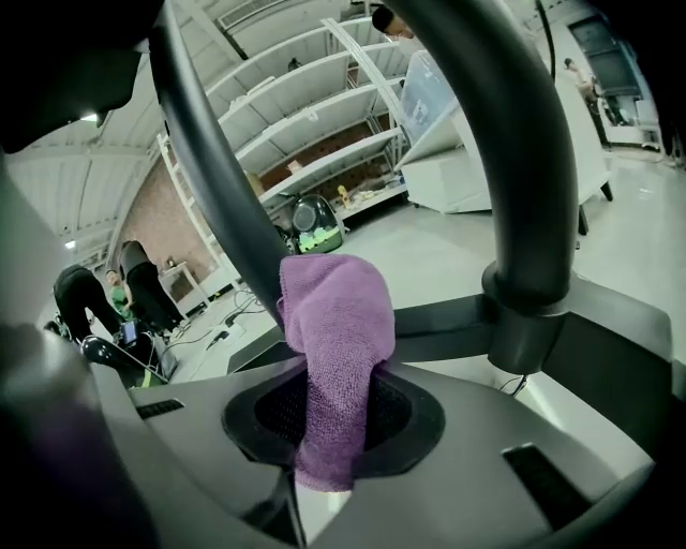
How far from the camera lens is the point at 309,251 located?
3.439 ft

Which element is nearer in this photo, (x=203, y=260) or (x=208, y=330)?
(x=208, y=330)

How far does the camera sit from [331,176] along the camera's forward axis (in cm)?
159.7

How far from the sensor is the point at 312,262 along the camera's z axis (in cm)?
12.4

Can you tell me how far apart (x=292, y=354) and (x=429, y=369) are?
17.0 centimetres

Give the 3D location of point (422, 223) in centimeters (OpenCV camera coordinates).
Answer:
(40.0, -25.6, 70.4)

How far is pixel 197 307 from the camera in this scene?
2.38 meters

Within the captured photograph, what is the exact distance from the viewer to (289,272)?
0.405 ft

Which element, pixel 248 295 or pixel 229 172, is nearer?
pixel 229 172

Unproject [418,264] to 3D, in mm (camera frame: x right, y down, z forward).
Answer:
(220, -35, 422)

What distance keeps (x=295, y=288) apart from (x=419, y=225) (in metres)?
0.75

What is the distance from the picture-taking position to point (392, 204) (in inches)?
64.19

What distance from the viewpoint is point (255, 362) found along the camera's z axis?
5.40 inches

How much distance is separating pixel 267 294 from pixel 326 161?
1.27 m

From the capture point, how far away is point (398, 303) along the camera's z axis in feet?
1.08

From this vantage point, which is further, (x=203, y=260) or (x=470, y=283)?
(x=203, y=260)

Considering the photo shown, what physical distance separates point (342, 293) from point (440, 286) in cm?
29.0

